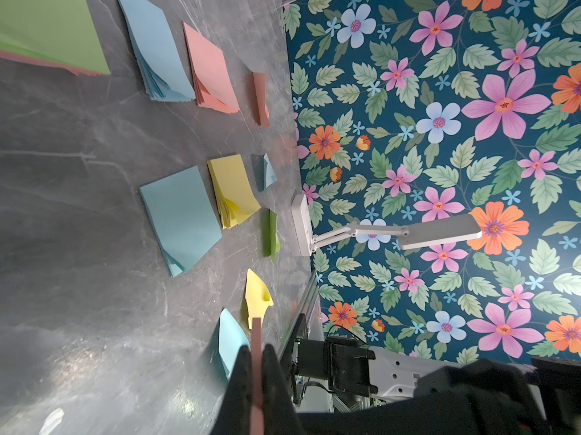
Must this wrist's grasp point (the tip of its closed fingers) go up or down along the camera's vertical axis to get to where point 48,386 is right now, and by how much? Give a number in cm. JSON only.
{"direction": "down", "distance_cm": 3.1}

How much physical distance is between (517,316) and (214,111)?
2.794 ft

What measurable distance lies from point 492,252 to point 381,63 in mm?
523

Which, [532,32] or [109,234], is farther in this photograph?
[532,32]

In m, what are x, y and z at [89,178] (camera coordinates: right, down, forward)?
(-0.126, -0.023, 0.138)

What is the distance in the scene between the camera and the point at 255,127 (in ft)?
1.316

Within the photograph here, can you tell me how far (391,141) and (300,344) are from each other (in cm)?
52.4

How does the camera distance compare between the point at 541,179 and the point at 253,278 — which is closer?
the point at 253,278

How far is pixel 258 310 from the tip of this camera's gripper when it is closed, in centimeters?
27.2

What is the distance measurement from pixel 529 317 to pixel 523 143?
1.324ft

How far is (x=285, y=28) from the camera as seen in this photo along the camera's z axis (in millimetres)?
677

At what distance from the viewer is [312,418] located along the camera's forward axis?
99 millimetres

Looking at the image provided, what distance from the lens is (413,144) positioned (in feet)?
2.191

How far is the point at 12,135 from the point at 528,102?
32.83 inches

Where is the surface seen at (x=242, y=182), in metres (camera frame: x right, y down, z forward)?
(-0.066, -0.044, 0.321)

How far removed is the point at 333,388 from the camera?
42.3 cm

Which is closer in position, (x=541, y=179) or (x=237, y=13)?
(x=237, y=13)

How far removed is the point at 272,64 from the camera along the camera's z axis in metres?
0.510

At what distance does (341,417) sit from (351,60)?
731mm

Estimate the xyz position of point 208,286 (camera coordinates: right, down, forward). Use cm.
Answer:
(-8.8, 6.8, 24.7)

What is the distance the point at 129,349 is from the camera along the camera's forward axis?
156 mm

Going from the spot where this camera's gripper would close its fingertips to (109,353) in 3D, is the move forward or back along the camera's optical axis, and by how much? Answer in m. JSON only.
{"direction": "forward", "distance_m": 0.048}

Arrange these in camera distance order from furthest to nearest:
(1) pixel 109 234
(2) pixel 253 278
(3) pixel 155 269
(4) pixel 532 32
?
(4) pixel 532 32 > (2) pixel 253 278 > (3) pixel 155 269 > (1) pixel 109 234

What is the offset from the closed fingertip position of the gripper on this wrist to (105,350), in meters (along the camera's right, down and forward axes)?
(-0.105, 0.028, 0.045)

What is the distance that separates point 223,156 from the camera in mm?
296

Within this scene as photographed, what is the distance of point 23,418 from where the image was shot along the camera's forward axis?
10.0 centimetres

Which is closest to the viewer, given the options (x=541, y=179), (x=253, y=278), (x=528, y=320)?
(x=253, y=278)
